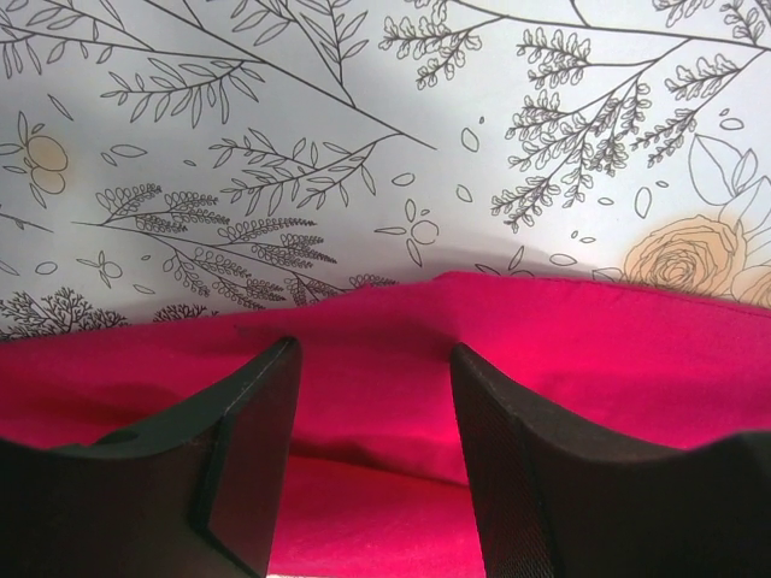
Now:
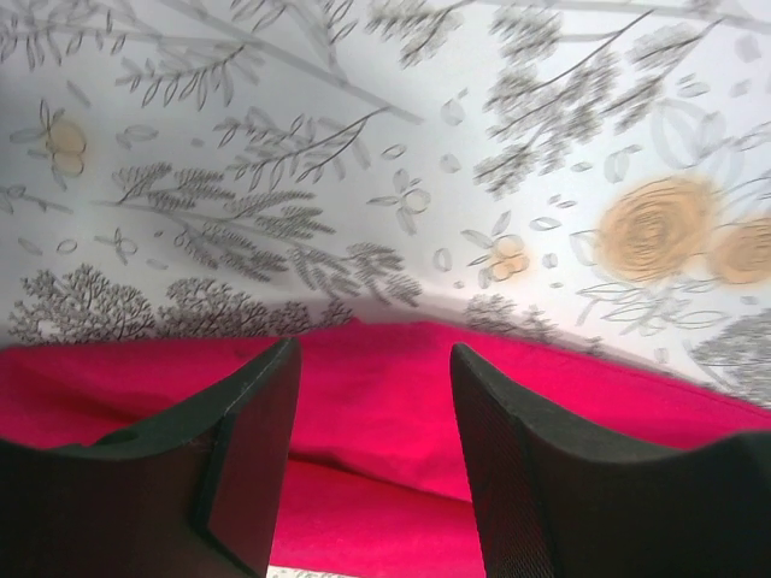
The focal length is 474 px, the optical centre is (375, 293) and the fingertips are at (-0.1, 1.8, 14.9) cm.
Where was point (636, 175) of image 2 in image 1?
[664, 211]
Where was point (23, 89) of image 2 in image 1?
[0, 99]
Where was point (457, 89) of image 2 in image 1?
[475, 115]
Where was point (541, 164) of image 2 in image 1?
[563, 197]
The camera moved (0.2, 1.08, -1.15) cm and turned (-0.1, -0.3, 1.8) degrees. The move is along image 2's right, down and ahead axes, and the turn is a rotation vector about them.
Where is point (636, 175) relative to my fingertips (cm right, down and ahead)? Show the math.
Same point in image 1: (664, 211)
Lens distortion: small
Without the rotation = (664, 211) rotated by (0.1, 0.3, -1.8) degrees = (665, 201)
Parallax in x = 665 - 636 = 29 px
Pixels from centre = 665 - 375 = 290 px
Depth = (focal length × move right - pixels from centre × move ahead) / parallax = (474 × 0.2 - 290 × (-1.15)) / 29 = (94.8 - (-333.5)) / 29 = 428.3 / 29 = 14.8 cm
Right of the camera = (x - centre x) × depth / focal length = (636 - 375) × 14.8 / 474 = 8.1 cm
Down from the camera = (y - centre y) × depth / focal length = (175 - 293) × 14.8 / 474 = -3.7 cm
From the fingertips = (right, down, depth) - fingertips = (8.1, -3.7, 14.8) - (-0.1, 1.8, 14.9) = (8.2, -5.5, -0.1) cm
Between the fingers? no
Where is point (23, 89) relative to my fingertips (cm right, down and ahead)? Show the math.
Same point in image 1: (0, 99)
Lens distortion: small
Without the rotation = (0, 99) rotated by (0.1, 0.3, -1.8) degrees = (-2, 111)
Parallax in x = -2 - 23 = -25 px
Pixels from centre = -2 - 375 = -377 px
Depth = (focal length × move right - pixels from centre × move ahead) / parallax = (474 × 0.2 - (-377) × (-1.15)) / (-25) = (94.8 - 433.55) / (-25) = -338.75 / (-25) = 13.6 cm
Right of the camera ≈ -10.3 cm
Down from the camera ≈ -5.9 cm
From the fingertips = (right, down, depth) - fingertips = (-10.3, -5.9, 13.6) - (-0.1, 1.8, 14.9) = (-10.2, -7.7, -1.3) cm
Between the fingers? no
